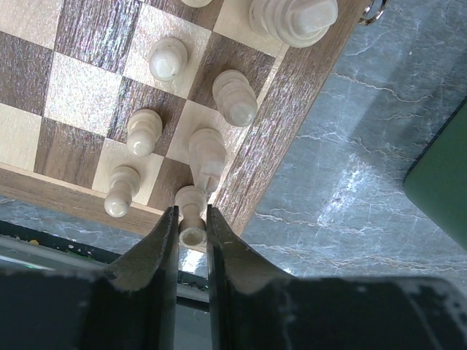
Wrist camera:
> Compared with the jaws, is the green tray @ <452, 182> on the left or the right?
right
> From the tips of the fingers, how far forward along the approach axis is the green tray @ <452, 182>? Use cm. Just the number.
2
